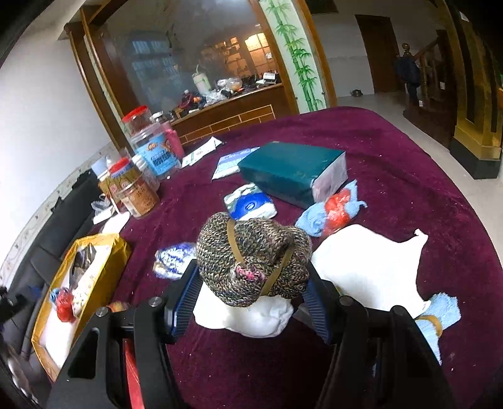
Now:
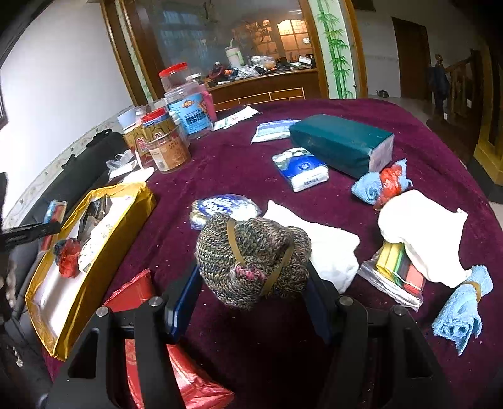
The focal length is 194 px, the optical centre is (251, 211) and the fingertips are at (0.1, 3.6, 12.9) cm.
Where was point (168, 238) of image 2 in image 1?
[140, 285]
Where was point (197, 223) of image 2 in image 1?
[158, 272]
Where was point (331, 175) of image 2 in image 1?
[280, 209]
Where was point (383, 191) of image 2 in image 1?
[327, 223]
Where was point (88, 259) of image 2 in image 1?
[80, 306]
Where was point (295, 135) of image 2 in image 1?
[244, 172]
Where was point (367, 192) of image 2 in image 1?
[311, 226]
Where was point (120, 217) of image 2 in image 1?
[100, 269]
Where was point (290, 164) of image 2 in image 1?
[237, 205]
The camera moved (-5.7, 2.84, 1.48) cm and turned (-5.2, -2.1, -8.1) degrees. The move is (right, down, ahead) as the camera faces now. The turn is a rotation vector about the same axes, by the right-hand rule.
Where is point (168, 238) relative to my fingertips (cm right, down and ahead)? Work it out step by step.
In image 1: (140, 285)
Lens distortion: too large to triangulate
Depth by eye ≈ 23.6 cm
Right of the camera ≈ -10.9 cm
Down from the camera ≈ 3.5 cm
From the fingertips = (right, down, depth) − fingertips = (-10.9, 3.5, 23.6) − (0.1, 3.6, 12.9) = (-11.0, -0.1, 10.7) cm
Is that point where the fingertips would close? no
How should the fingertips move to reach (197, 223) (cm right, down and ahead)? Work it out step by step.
In image 1: (158, 272)
Lens distortion: too large to triangulate
Depth by eye ≈ 21.8 cm
Right of the camera = (x − centre x) × depth ÷ focal length = (197 − 251) × 21.8 ÷ 194 = -6.1 cm
Down from the camera = (y − centre y) × depth ÷ focal length = (223 − 211) × 21.8 ÷ 194 = 1.3 cm
From the fingertips = (right, down, depth) − fingertips = (-6.1, 1.3, 21.8) − (0.1, 3.6, 12.9) = (-6.2, -2.3, 8.9) cm
Is that point where the fingertips would close? no
